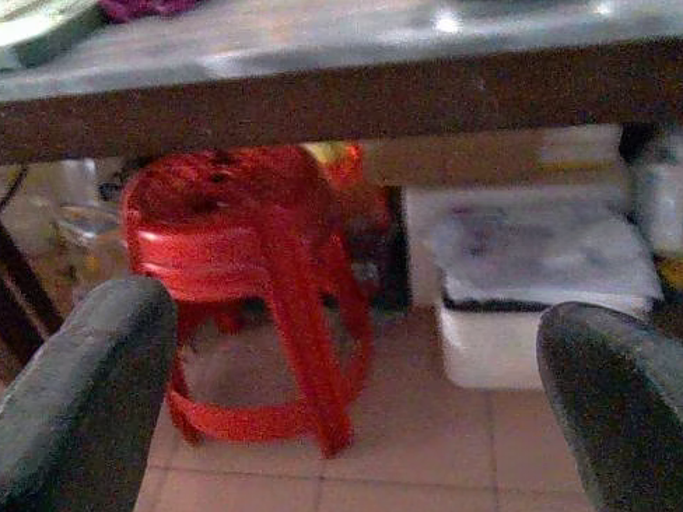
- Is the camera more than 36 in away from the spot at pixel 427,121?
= No
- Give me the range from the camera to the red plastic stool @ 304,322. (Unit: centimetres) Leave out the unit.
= 76.4
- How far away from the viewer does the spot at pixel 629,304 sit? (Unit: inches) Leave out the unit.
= 33.6
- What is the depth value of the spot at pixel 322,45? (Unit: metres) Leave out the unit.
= 0.399
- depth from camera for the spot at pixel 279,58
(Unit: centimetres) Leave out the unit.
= 40.5
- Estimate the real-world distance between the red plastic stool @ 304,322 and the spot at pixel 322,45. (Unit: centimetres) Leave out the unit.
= 43.7
